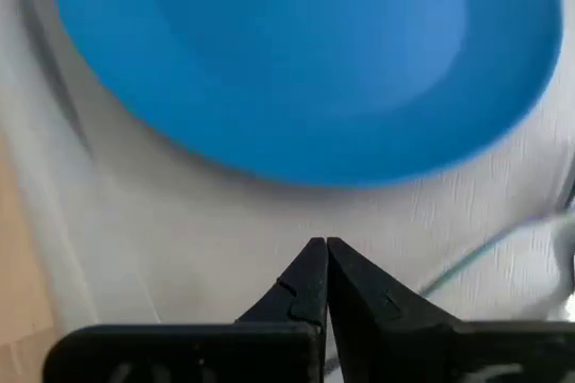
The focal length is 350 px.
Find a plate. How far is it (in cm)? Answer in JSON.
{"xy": [311, 73], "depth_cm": 16.9}
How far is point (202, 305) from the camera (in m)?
0.133
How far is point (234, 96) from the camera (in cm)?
15.8
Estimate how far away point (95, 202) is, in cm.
13.8
